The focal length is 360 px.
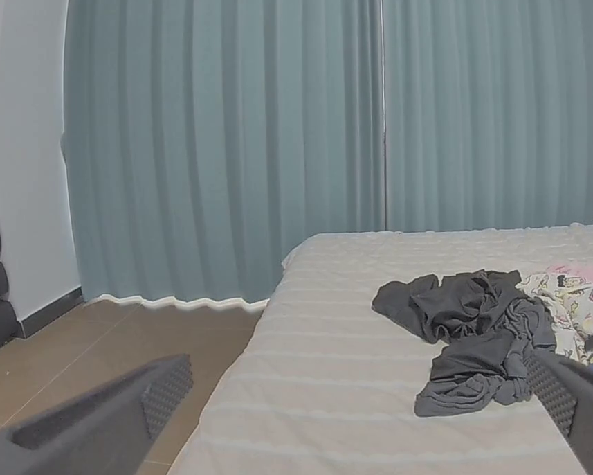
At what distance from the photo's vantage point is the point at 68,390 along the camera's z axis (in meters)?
1.205

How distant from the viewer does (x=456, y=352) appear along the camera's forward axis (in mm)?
508

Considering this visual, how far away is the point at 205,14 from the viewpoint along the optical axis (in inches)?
60.49

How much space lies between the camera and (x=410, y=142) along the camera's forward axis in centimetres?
158.7

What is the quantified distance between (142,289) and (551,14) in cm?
267.3

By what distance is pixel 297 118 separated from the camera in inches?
63.89

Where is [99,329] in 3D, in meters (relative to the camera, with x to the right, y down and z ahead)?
(-0.963, 0.463, 1.679)

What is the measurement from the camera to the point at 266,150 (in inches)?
66.58

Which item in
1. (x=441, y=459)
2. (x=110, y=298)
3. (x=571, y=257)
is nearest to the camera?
(x=441, y=459)

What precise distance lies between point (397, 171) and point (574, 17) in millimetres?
1344

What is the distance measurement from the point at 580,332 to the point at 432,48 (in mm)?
1462

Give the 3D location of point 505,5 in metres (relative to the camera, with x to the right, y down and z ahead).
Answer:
(1.035, -1.161, 1.367)

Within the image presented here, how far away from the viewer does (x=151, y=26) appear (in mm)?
1568

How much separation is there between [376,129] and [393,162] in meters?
0.176

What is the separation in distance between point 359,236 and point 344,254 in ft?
0.830

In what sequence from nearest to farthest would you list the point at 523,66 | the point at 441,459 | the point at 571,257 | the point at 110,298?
the point at 441,459 < the point at 571,257 < the point at 523,66 < the point at 110,298

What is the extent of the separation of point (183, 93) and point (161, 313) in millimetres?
1116

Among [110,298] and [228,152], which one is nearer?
[228,152]

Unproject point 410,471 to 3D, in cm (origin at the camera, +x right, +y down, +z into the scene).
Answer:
(12.0, 27.5, 36.7)

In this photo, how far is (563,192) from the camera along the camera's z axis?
1.580 metres

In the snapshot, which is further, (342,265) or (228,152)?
(228,152)

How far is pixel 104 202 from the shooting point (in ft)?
5.990

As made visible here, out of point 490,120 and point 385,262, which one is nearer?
point 385,262
